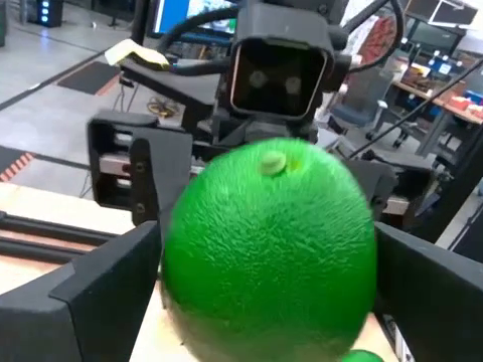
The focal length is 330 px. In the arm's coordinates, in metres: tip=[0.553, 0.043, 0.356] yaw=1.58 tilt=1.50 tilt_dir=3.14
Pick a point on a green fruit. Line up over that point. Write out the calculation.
Green fruit: at (271, 256)
Where the gripper would land: (262, 240)
Offset right in the picture: about -0.003 m
Offset up in the picture: about -0.026 m
Picture right, in the arm's axes = (cos(yaw), sin(yaw)) = (cos(1.58), sin(1.58)) = (-0.009, 1.000)
Picture up, in the arm's axes = (-sin(yaw), cos(yaw)) = (-1.000, -0.009)
Move = offset right * picture right + offset up * picture up = -0.003 * (-0.009, 1.000) + (-0.026) * (-1.000, -0.009) = (0.026, -0.003) m
Goal = tip + move = (0.553, 0.043) + (0.026, -0.003) = (0.579, 0.040) m
Length of the move = sqrt(0.026^2 + (-0.003)^2) = 0.026 m
Lined up to begin with (within 0.02 m)? 0.026 >= 0.02, so no
